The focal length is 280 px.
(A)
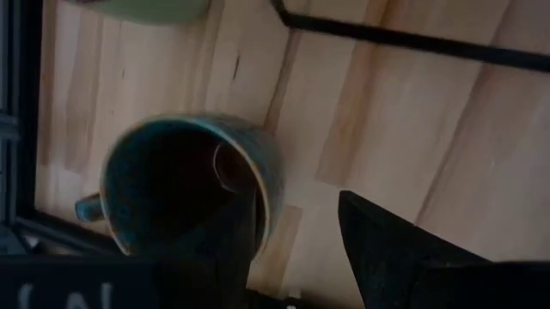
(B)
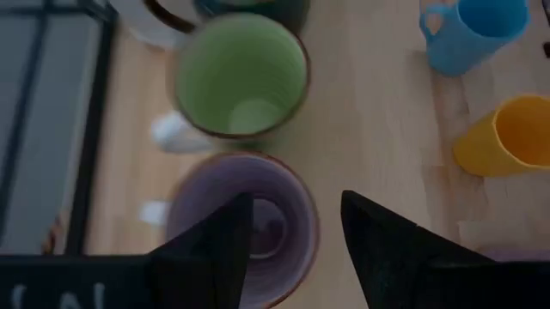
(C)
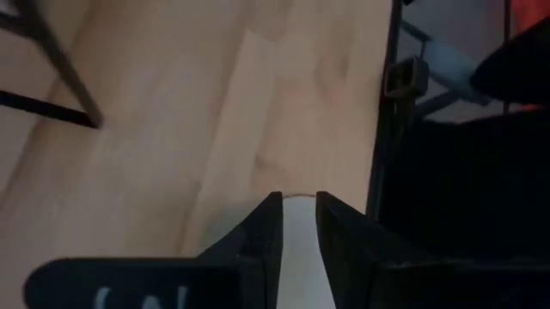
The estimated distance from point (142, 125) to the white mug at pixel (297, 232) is 17 cm.
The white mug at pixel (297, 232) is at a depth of 16 cm.
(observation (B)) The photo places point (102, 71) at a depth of 45 cm.
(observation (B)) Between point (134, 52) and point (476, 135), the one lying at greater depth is point (134, 52).
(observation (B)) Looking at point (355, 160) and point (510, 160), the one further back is point (355, 160).
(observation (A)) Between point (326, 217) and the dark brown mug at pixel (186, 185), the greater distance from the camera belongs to point (326, 217).
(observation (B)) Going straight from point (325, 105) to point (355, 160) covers 10 cm.
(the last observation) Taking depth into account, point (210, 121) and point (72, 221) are 14 cm apart.
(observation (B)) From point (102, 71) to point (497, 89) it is 62 cm.
